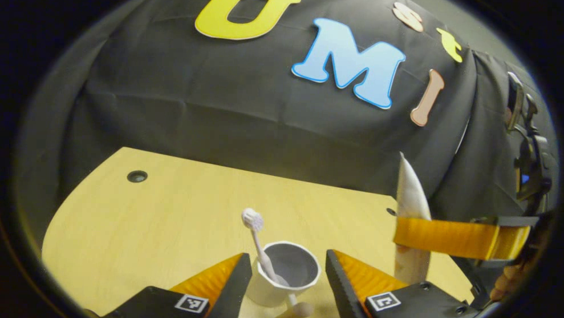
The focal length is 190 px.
- Distance from the counter at pixel (145, 234) to the toothbrush at pixel (266, 262)?
- 25.8 cm
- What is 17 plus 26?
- 43
- How far does the toothbrush at pixel (266, 262) lie from the point of view of this shot?
- 17.8 cm
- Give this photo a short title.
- Gripper reaching for a cup
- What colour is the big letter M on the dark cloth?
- Light blue
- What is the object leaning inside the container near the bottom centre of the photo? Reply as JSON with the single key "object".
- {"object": "toothbrush"}
- how far away is pixel (282, 51) from the camera in this shot
- 49.7 cm
- Range to the counter at pixel (145, 234)?
- 25.0 cm
